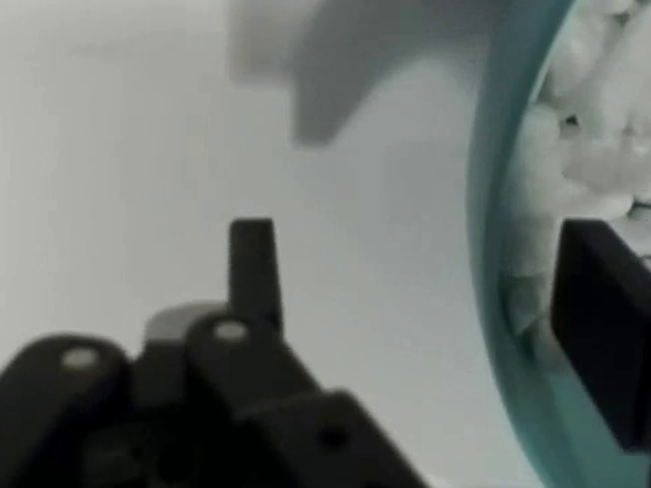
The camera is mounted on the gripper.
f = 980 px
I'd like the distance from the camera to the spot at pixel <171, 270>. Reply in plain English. That's 21.6 centimetres.
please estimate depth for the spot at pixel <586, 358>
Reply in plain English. Around 15.9 centimetres.
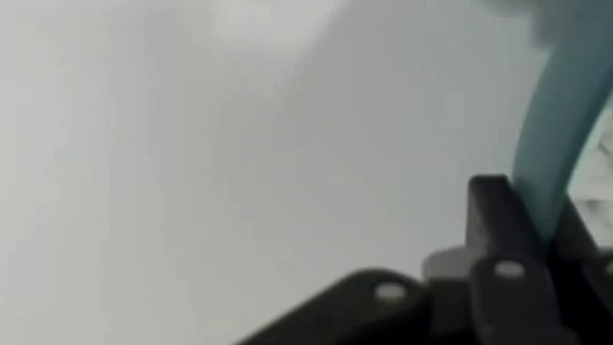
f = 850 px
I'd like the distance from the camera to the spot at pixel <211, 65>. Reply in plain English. That's 24.0 centimetres.
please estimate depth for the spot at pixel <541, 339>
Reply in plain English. Around 10.2 centimetres.
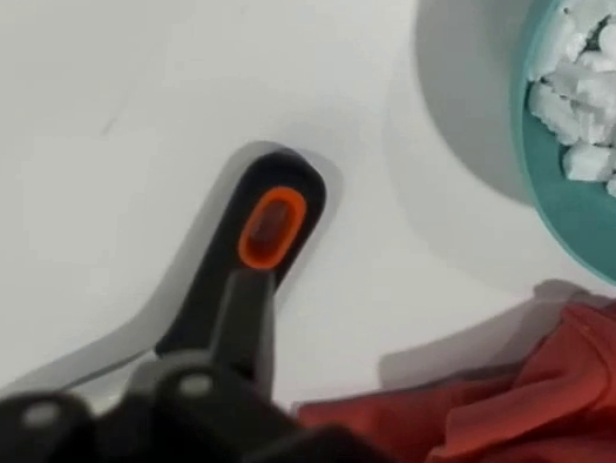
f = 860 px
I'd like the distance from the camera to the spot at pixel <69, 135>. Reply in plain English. That's 35.7 centimetres.
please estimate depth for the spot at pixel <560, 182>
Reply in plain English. Around 37.4 centimetres.
